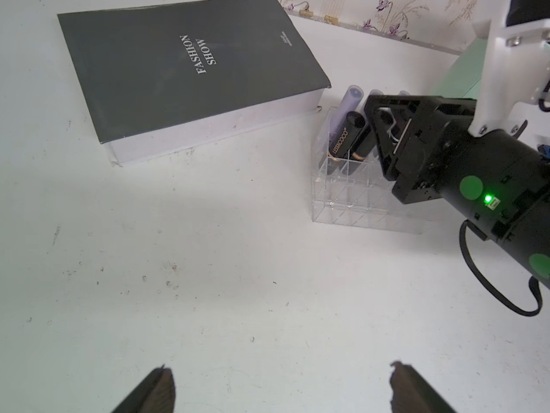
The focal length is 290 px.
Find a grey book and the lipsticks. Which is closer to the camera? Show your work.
Grey book: pixel (184, 69), depth ≈ 32.6 cm
Lipsticks: pixel (342, 141), depth ≈ 29.4 cm
Comparison: 29.4 < 32.6
Answer: lipsticks
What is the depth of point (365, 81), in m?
0.46
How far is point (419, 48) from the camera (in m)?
0.53
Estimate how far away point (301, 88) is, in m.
0.36
